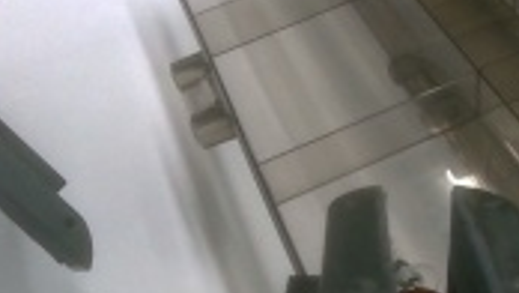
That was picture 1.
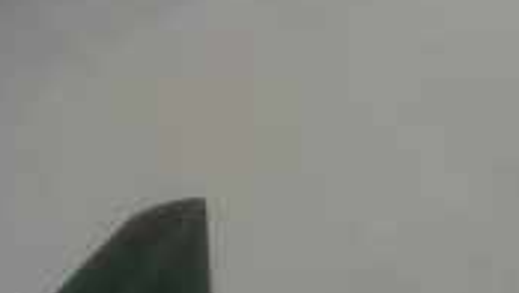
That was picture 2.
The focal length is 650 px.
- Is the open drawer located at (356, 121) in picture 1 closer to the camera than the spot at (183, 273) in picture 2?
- No
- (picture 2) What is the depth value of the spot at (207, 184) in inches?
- ~8.6 inches
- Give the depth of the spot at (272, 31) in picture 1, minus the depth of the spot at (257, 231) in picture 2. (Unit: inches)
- 3.1 inches
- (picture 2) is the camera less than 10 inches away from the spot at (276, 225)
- Yes
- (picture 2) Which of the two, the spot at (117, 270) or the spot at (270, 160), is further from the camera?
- The spot at (270, 160)
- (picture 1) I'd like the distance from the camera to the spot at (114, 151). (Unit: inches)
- ~9.9 inches
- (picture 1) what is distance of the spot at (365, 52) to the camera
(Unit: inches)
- ~10.3 inches
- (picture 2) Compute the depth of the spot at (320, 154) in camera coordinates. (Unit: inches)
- ~8.5 inches
